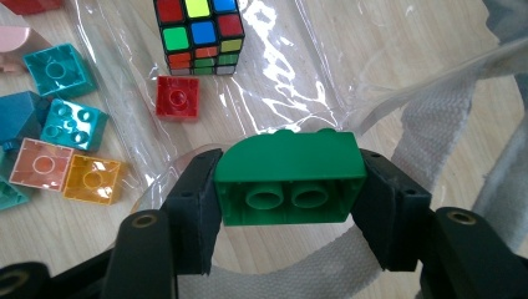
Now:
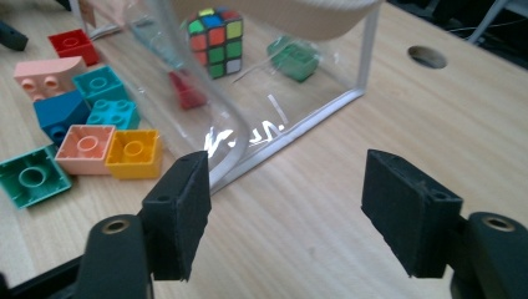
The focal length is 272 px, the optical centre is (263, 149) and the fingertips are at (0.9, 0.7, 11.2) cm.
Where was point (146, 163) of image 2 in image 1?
[105, 202]
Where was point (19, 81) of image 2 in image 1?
out of view
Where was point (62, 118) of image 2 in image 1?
[13, 135]
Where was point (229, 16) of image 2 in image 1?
[229, 29]
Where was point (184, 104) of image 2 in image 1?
[167, 119]
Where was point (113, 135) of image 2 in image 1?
[72, 159]
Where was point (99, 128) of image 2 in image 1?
[56, 148]
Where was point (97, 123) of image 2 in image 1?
[54, 140]
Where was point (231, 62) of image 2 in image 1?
[222, 68]
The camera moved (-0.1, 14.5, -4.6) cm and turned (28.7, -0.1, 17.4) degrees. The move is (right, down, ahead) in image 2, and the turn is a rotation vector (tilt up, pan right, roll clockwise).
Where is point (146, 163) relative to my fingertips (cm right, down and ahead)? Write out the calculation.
Match in image 1: (105, 202)
Lens distortion: small
Without the rotation = (105, 202) rotated by (-28.7, 0.1, -17.4) degrees = (108, 442)
Shift in y = 442 - 163 = 279 px
Pixels from centre = 442 - 149 = 293 px
Depth = (focal length · move down - pixels from centre · move ahead) / shift = (272 · 14.5 - 293 · (-4.6)) / 279 = (3944 - (-1347.8)) / 279 = 5291.8 / 279 = 19.0 cm
Right of the camera = (x - centre x) · depth / focal length = (146 - 263) · 19.0 / 272 = -8.2 cm
Down from the camera = (y - centre y) · depth / focal length = (163 - 149) · 19.0 / 272 = 1.0 cm
From the fingertips = (right, down, depth) - fingertips = (-8.2, 1.0, 19.0) - (0.9, 0.7, 11.2) = (-9.1, 0.3, 7.8) cm
Between the fingers? no
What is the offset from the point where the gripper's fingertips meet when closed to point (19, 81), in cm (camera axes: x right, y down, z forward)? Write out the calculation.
Match in image 1: out of view, so can't triangulate
Depth by eye ≈ 21.7 cm
Right of the camera ≈ -19.7 cm
Down from the camera ≈ -5.5 cm
From the fingertips = (right, down, depth) - fingertips = (-19.7, -5.5, 21.7) - (0.9, 0.7, 11.2) = (-20.6, -6.2, 10.5) cm
Between the fingers? no
